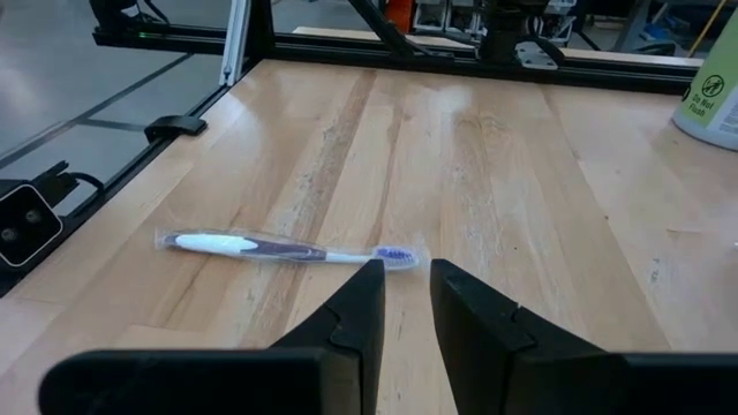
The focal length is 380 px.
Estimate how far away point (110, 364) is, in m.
0.04
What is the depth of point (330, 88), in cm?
50.5
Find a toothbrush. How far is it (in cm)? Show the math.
Pixel: (234, 246)
Edges: (164, 241), (419, 260)
Size in the image = √((419 - 164)² + (260 - 241)²) = 256 px
Physical size ≈ 18.7 cm
Distance = focal length × physical size / size in the image = 380 × 18.7 / 256 = 27.8 cm
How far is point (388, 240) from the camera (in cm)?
28.9
